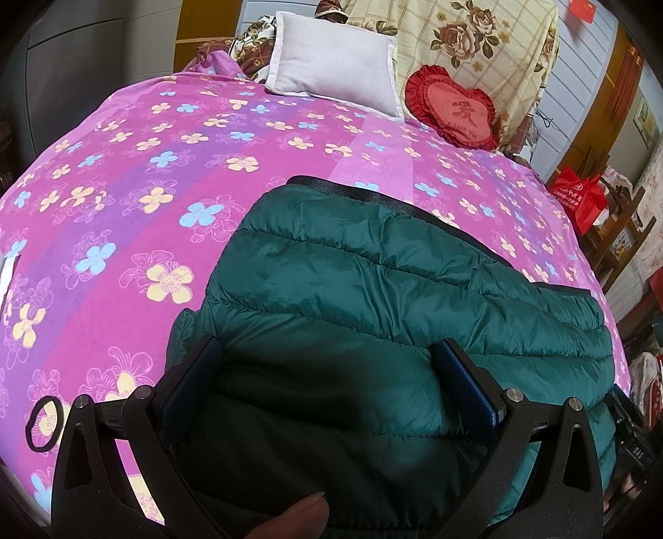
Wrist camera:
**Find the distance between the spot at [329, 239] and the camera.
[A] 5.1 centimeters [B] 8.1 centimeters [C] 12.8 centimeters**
[C]

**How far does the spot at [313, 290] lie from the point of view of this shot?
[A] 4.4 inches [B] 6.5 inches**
[A]

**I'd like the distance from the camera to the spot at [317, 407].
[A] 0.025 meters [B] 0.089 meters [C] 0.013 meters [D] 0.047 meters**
[B]

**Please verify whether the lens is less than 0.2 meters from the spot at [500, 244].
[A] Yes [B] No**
[B]

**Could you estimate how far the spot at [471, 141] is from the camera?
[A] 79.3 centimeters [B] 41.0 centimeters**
[A]

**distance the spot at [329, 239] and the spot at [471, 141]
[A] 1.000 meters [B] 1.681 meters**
[A]

